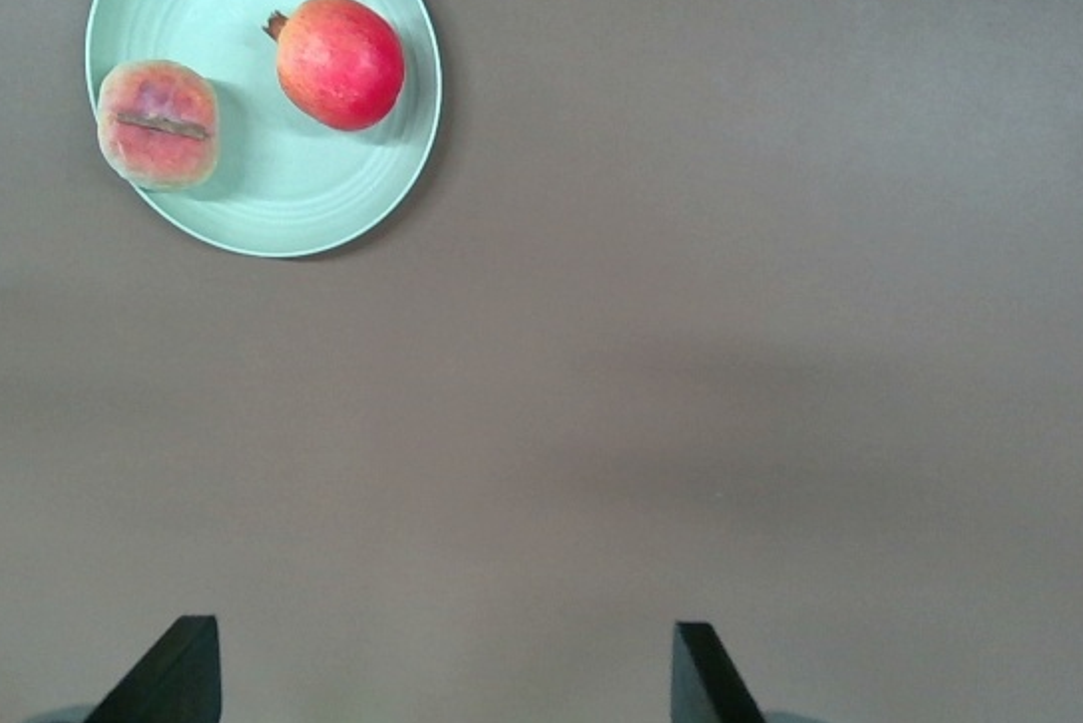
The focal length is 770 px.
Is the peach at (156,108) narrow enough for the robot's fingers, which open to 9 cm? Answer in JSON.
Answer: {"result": true}
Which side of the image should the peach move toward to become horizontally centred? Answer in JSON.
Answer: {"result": "right"}
